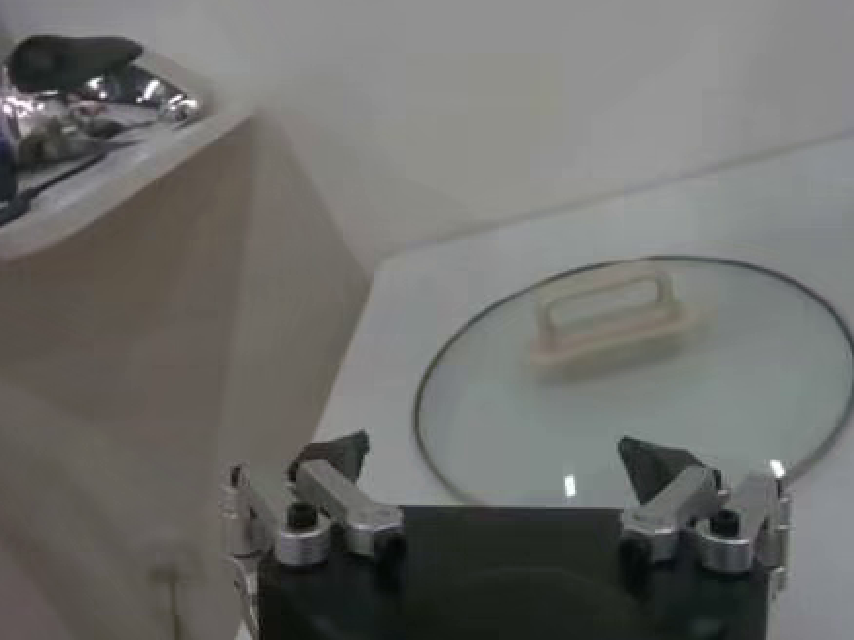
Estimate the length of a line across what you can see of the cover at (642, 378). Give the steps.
Actual size ~ 28.7 cm
Edges: (412, 423), (852, 338)
Size in pixels = sqrt((852 - 412)**2 + (423 - 338)**2) = 448 px
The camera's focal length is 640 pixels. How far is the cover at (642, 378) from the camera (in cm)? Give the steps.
Depth = focal length * actual size / size in pixels = 640 * 28.7 / 448 = 41.0 cm
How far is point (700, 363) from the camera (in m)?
0.411
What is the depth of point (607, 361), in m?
0.441
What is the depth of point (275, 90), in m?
0.669
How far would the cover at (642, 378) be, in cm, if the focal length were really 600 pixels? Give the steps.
Depth = focal length * actual size / size in pixels = 600 * 28.7 / 448 = 38.4 cm
